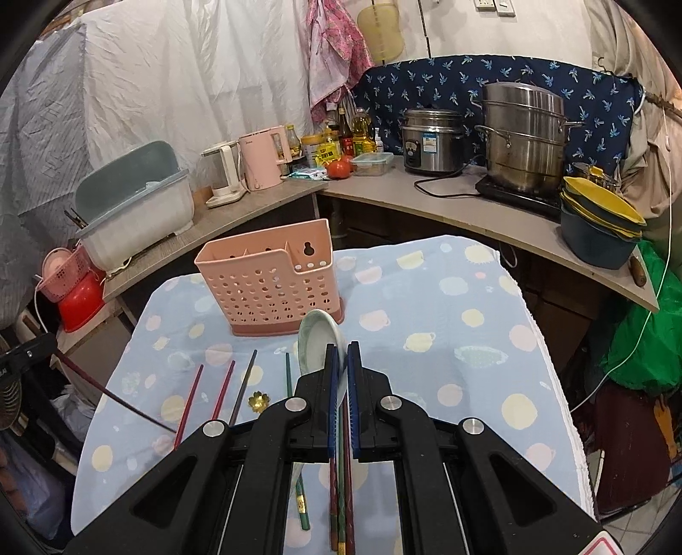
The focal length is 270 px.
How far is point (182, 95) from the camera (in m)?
0.665
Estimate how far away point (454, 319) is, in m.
0.354
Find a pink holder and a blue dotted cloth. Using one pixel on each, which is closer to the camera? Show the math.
Pink holder: at (266, 278), depth ~ 33.3 cm
Blue dotted cloth: at (437, 316), depth ~ 36.7 cm
Compare the depths: 33.3 < 36.7
Answer: pink holder
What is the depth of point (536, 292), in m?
0.616
